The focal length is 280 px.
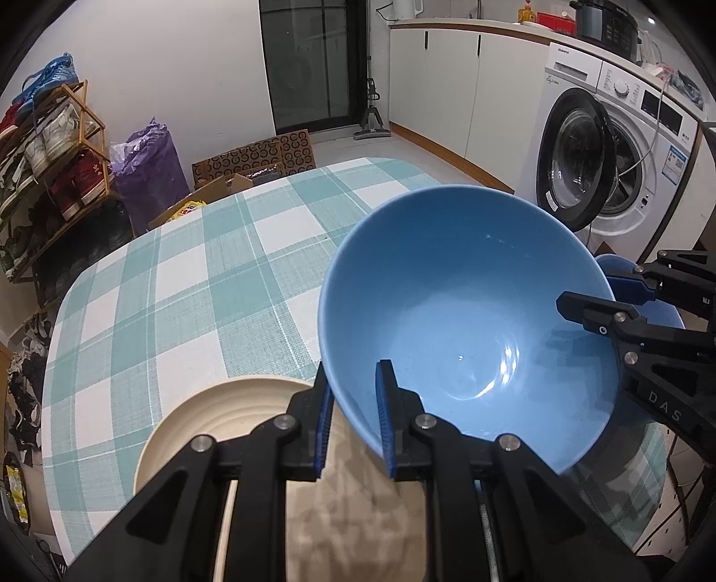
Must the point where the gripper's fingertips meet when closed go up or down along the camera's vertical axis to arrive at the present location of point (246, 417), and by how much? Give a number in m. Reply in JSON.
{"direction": "down", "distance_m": 0.050}

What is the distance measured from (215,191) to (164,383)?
75.7cm

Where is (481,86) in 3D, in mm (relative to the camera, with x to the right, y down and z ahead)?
(593, -996, 906)

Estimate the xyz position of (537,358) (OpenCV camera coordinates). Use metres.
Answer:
(0.129, 0.044, 0.162)

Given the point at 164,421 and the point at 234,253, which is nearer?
the point at 164,421

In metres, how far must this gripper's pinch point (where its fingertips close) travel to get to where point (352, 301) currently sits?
0.037

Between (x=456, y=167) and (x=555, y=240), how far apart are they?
1487 mm

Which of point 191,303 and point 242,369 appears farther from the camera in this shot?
point 191,303

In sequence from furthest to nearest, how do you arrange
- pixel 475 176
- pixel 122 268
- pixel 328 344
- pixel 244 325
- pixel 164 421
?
1. pixel 475 176
2. pixel 122 268
3. pixel 244 325
4. pixel 164 421
5. pixel 328 344

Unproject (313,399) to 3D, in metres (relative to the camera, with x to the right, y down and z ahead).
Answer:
(-0.015, 0.036, 0.093)

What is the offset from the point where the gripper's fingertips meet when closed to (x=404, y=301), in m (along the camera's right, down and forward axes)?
(0.034, -0.032, 0.059)

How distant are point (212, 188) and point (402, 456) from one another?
92.5 cm

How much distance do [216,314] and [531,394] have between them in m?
0.281

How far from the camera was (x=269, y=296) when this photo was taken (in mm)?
263

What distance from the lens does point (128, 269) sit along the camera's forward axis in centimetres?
30.0

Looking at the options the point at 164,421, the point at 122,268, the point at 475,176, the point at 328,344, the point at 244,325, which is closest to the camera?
the point at 328,344

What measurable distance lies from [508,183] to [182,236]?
1320mm

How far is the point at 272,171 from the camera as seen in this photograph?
93.2 centimetres

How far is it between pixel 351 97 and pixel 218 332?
6.166 ft

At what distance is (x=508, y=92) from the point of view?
80.1 cm

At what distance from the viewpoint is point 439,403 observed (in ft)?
0.552

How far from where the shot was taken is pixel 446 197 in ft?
0.536

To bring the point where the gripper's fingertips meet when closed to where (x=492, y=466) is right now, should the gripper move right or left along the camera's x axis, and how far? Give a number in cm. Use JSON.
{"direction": "right", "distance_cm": 4.0}

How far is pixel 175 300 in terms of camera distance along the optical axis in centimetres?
26.2

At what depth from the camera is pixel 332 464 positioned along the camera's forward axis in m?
0.155

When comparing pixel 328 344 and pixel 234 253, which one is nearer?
pixel 328 344

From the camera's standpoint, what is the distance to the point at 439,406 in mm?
167
